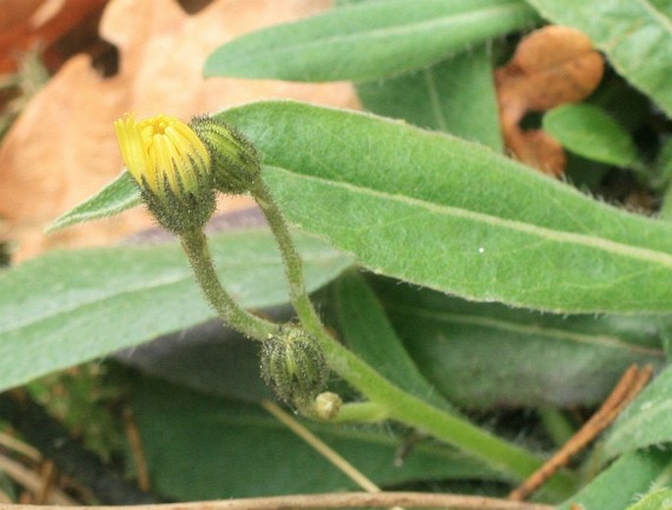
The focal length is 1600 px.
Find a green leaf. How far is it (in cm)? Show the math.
Location: (267, 449)
Endpoints: (140, 434), (493, 476)
Size in pixels = √((493 − 140)² + (476 − 434)²) = 355 px
Physical size ≈ 4.7 cm
Depth = focal length × physical size / size in pixels = 1600 × 4.7 / 355 = 21.2 cm
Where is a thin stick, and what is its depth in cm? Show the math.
Location: (588, 429)
Endpoints: (512, 500), (650, 366)
Size in pixels = √((650 − 512)² + (500 − 366)²) = 192 px
Physical size ≈ 2.3 cm
Depth = focal length × physical size / size in pixels = 1600 × 2.3 / 192 = 19.2 cm
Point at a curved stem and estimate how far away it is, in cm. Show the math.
Location: (353, 365)
Endpoints: (185, 235), (565, 494)
Size in pixels = √((565 − 185)² + (494 − 235)²) = 460 px
Physical size ≈ 5.0 cm
Depth = focal length × physical size / size in pixels = 1600 × 5.0 / 460 = 17.4 cm
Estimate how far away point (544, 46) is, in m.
0.21
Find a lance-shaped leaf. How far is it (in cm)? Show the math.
Location: (519, 349)
Endpoints: (395, 329), (660, 364)
Size in pixels = √((660 − 395)² + (364 − 329)²) = 267 px
Physical size ≈ 3.3 cm
Depth = focal length × physical size / size in pixels = 1600 × 3.3 / 267 = 19.8 cm
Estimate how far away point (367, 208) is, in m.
0.17
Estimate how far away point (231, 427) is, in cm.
21.6
